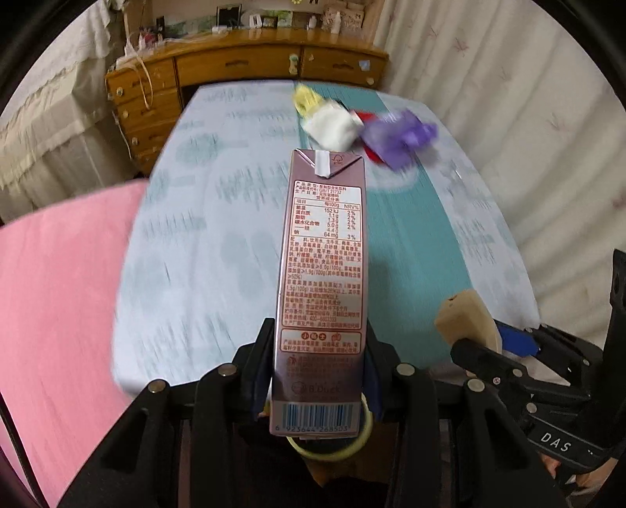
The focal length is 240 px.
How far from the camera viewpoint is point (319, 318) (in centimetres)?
8.6

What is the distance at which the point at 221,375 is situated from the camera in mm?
65

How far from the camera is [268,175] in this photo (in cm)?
32.0

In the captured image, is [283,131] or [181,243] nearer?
[181,243]

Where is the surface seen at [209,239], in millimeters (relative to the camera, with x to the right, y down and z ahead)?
(-120, -29, 264)

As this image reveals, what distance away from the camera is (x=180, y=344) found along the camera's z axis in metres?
0.208

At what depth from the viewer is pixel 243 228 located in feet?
0.910

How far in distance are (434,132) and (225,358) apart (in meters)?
0.452

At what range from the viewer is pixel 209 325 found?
8.74 inches

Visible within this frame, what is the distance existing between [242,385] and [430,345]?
24.6cm

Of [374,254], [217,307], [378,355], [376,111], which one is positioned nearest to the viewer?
[378,355]

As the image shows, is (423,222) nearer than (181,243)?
No

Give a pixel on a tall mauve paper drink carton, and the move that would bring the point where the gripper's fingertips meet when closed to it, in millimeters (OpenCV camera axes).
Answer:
(323, 281), offset (4, -28, -41)

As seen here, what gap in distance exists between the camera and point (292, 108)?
1.374ft

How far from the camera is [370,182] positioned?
1.125 ft

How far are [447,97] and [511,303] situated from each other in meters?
0.592

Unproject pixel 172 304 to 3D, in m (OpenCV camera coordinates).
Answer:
(-0.149, 0.042, 0.224)

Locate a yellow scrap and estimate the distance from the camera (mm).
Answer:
(307, 100), 370 mm

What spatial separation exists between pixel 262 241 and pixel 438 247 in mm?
239
